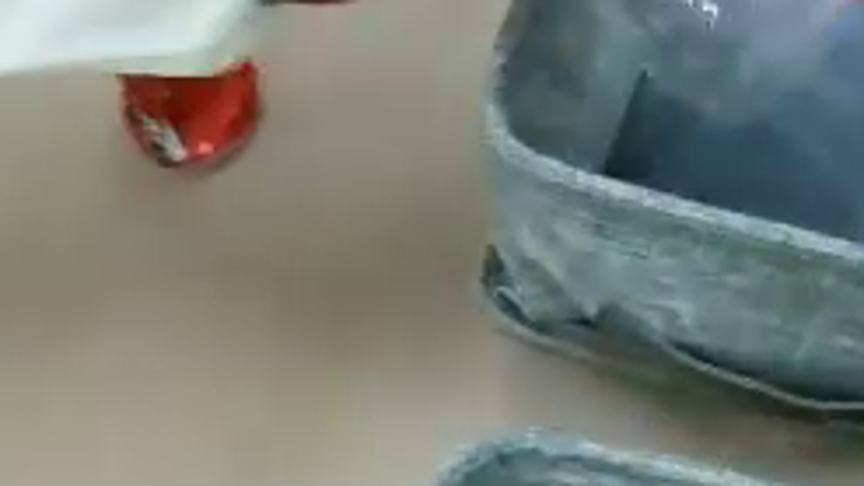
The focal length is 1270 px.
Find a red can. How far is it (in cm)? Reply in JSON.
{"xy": [194, 113], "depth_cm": 50.4}
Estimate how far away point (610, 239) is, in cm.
36.2
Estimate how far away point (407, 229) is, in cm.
48.7
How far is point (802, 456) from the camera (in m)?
0.410
